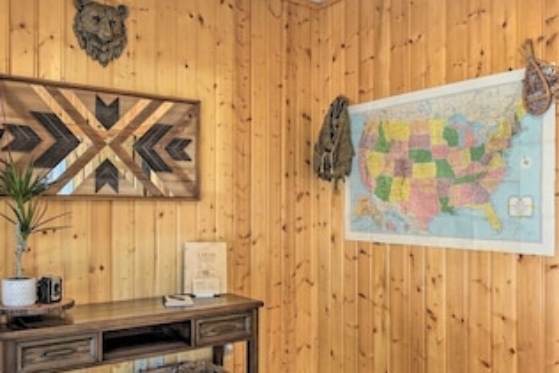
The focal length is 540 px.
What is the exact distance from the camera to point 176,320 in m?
2.65

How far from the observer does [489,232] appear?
2.83 m

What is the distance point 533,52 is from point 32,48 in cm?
251

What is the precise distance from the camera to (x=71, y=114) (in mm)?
2820

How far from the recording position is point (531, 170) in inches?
105

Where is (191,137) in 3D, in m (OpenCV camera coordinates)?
(-0.54, -0.29, 3.27)

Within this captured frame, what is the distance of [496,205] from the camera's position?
280 cm

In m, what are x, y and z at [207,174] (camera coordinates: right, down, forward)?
(-0.46, -0.07, 3.37)

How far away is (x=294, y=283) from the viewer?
381cm

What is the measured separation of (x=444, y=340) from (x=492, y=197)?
869mm

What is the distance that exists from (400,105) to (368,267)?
106 centimetres

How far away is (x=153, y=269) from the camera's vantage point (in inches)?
122

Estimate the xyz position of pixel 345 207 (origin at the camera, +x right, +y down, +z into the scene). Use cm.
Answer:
(45, 15, 371)

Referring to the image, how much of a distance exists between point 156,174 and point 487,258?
6.18 feet

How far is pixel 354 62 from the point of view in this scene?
3676mm

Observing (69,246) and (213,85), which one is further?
(213,85)

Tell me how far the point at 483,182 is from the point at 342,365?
1.64 metres

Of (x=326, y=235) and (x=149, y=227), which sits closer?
(x=149, y=227)

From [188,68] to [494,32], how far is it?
173 cm

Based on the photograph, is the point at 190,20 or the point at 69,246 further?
the point at 190,20

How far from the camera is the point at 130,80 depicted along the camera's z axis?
308 cm
